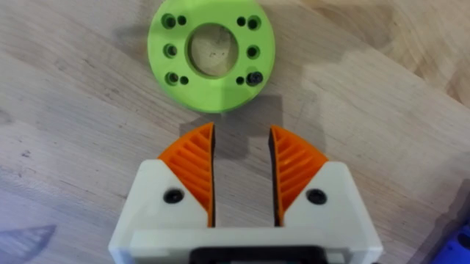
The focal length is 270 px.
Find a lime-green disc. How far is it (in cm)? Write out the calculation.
Position in the image: (209, 94)
Edges: (149, 56), (275, 56)
Apparent span = 275 - 149 = 126 px
Physical span ≈ 8.5 cm
Depth = focal length × physical span / apparent span = 270 × 8.5 / 126 = 18.2 cm
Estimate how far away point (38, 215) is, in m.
0.236
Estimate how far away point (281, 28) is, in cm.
19.8
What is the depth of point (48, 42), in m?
0.192
